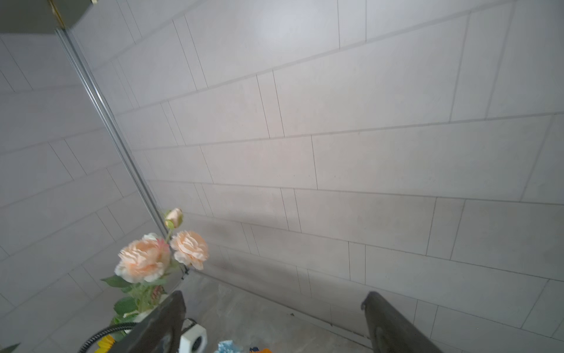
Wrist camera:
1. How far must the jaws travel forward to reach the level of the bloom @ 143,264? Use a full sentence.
The forward distance from the fingertips along the gripper's axis to the bloom @ 143,264 is 0.168 metres.
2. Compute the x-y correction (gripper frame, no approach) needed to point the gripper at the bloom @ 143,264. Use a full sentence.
Aligning the claw with the bloom @ 143,264 in the gripper frame takes 0.215 metres to the left and 0.163 metres down.
